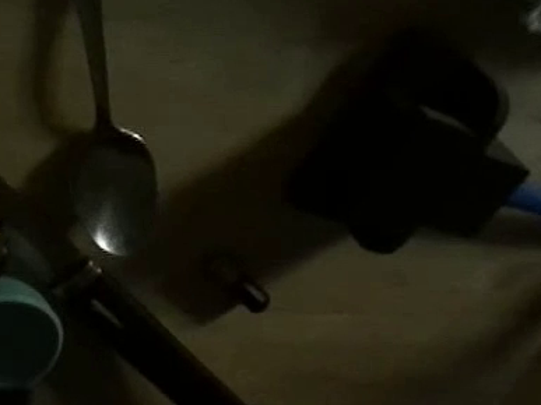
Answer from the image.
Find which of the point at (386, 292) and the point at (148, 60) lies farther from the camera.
the point at (386, 292)
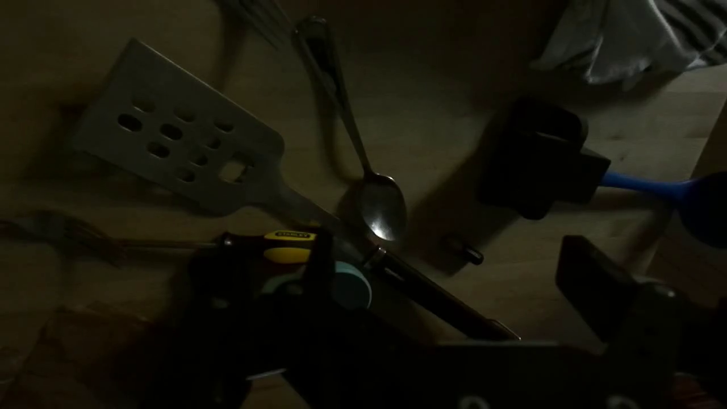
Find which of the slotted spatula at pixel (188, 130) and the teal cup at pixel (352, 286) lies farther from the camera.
the teal cup
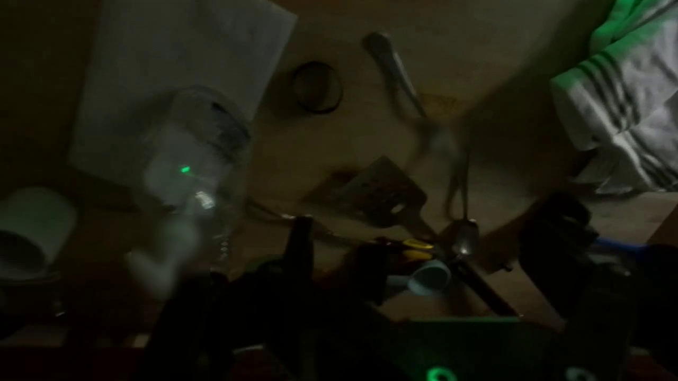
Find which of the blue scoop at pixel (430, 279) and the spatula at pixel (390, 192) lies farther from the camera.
the blue scoop
